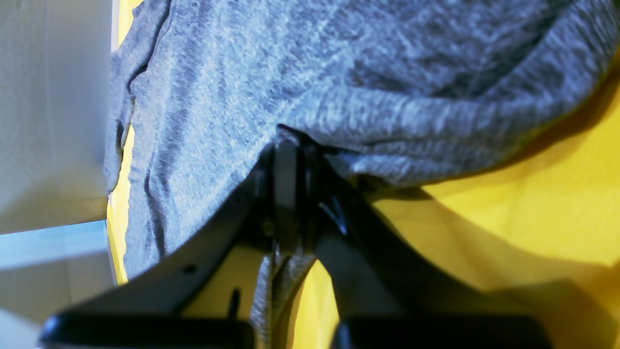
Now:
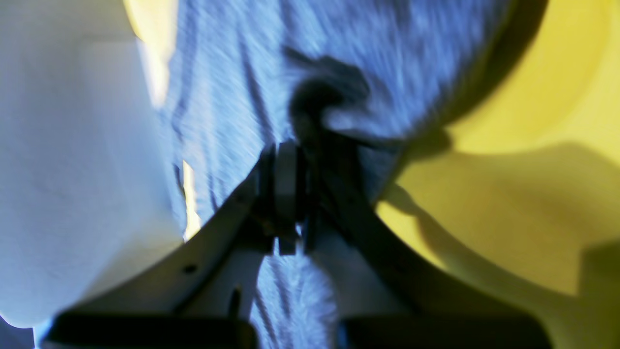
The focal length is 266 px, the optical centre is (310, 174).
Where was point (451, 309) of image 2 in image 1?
on the gripper
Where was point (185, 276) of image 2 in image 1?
on the gripper
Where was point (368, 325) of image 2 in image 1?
on the gripper
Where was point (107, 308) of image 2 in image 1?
on the gripper
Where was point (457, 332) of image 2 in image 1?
on the gripper
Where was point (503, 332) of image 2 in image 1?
on the gripper
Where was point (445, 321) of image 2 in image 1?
on the gripper
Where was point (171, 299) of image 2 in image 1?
on the gripper
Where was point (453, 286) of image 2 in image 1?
on the gripper
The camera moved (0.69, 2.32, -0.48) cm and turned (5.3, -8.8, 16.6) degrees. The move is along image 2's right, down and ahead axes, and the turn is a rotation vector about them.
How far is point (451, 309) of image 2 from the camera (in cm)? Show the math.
In image 1: it moves with the camera, so can't triangulate
Depth ≈ 5.0 cm
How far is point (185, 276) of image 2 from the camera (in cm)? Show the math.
In image 1: it moves with the camera, so can't triangulate
Depth ≈ 5.7 cm
